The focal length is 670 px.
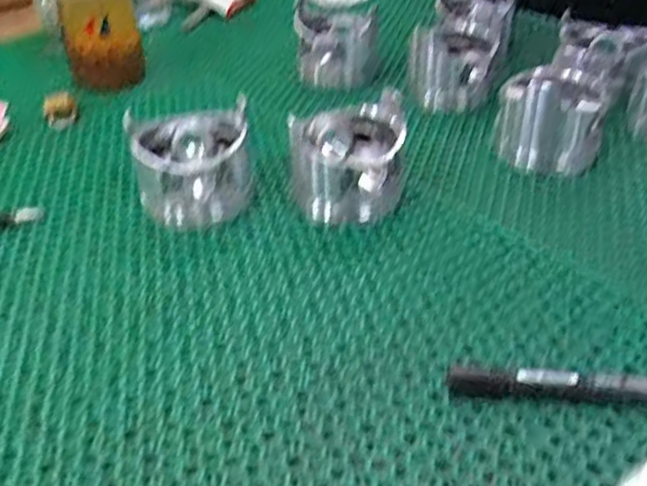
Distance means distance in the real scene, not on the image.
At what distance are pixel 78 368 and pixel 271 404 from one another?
0.393 feet

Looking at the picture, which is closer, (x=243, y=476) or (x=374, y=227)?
(x=243, y=476)

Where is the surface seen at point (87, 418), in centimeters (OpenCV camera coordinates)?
(-12.9, 9.6, 36.6)

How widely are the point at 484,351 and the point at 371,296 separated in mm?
82

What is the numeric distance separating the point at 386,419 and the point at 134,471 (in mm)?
131

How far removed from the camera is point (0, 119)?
0.613 meters

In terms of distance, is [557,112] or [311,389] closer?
[311,389]

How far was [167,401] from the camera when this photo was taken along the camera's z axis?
0.372m

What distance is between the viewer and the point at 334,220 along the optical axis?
502 millimetres

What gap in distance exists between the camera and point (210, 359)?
1.303ft

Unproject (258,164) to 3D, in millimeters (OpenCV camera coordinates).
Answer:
(-56, -68, 576)

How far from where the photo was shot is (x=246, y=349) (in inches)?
15.78

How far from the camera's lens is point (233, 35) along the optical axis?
2.828 feet

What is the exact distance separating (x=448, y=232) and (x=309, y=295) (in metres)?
0.116

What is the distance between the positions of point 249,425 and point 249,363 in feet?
0.142

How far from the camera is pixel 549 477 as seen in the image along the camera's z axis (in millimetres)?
326

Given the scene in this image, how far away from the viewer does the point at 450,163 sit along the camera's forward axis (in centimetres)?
56.5

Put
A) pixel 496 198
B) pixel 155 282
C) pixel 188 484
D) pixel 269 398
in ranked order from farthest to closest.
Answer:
1. pixel 496 198
2. pixel 155 282
3. pixel 269 398
4. pixel 188 484

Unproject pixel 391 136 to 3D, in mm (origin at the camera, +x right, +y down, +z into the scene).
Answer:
(52, -81, 511)

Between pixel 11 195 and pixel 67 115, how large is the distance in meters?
0.125

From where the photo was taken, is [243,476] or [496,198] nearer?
[243,476]

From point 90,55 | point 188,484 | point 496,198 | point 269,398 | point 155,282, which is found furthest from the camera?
point 90,55

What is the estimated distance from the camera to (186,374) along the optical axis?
388 millimetres
